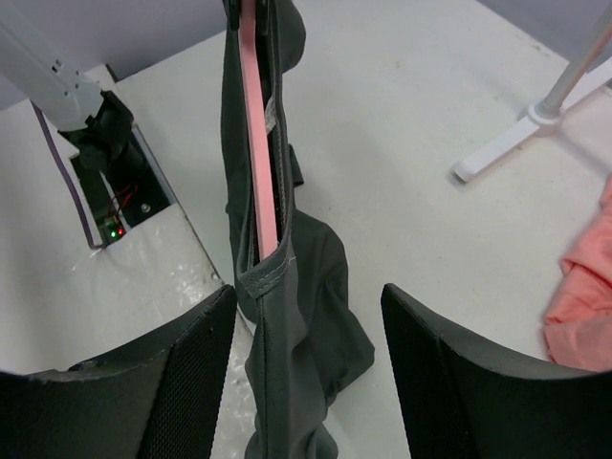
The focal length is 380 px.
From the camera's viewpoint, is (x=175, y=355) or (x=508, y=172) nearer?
(x=175, y=355)

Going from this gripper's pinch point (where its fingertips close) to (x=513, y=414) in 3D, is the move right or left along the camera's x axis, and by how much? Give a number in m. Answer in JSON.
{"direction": "right", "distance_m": 0.031}

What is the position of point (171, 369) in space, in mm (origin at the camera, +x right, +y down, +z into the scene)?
(-31, 29, 82)

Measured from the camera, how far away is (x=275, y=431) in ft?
0.501

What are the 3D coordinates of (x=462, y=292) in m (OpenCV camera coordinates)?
(0.195, 0.074, 0.492)

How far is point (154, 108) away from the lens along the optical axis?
27.27 inches

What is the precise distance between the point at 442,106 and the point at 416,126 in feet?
0.208

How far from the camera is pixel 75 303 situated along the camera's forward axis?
0.528m

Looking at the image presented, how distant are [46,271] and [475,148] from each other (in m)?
0.683

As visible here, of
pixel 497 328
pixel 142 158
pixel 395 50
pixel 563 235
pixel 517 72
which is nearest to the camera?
pixel 497 328

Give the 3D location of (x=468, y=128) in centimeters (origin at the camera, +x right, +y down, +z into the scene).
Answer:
(25.1, -17.4, 60.8)

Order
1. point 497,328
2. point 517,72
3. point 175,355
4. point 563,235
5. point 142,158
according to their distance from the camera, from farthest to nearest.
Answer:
point 517,72 > point 142,158 > point 563,235 > point 497,328 > point 175,355

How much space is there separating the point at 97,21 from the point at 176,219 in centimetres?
43.1

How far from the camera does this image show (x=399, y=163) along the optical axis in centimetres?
59.0

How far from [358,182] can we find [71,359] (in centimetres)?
47.0

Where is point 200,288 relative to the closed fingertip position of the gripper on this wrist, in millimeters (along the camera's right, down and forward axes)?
(-156, 55, 371)

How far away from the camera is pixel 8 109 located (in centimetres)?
71.5

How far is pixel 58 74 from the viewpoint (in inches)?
16.79

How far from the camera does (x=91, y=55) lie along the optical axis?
28.55 inches

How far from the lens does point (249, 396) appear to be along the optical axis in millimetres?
453

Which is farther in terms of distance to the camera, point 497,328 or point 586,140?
point 586,140

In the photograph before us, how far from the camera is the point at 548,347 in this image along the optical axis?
451 millimetres

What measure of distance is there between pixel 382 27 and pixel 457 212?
1.417 feet

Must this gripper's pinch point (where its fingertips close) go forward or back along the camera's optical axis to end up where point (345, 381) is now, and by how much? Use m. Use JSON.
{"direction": "forward", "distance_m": 0.302}

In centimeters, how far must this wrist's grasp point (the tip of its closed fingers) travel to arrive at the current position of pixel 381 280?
37.4

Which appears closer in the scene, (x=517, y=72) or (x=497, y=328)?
(x=497, y=328)

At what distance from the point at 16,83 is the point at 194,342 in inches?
18.86
